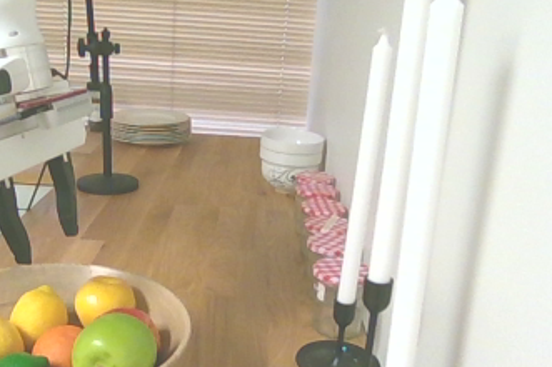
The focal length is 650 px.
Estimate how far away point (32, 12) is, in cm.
66.5
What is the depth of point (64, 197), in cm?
76.2
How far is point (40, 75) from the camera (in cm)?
67.0
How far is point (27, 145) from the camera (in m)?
0.686
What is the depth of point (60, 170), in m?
0.752
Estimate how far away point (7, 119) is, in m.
0.663
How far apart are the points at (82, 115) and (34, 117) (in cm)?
8.7
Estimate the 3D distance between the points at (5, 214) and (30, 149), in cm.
7.4
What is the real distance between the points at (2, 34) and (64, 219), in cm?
22.6
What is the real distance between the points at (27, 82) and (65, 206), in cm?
16.5
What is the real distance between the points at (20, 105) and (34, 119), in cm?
3.2
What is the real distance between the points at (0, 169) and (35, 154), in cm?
5.8
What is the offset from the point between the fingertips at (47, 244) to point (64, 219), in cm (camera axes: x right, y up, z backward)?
1.2, 2.8, -3.1
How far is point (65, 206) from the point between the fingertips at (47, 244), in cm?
5.2
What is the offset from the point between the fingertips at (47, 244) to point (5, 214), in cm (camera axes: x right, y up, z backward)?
-2.7, 3.4, 6.4
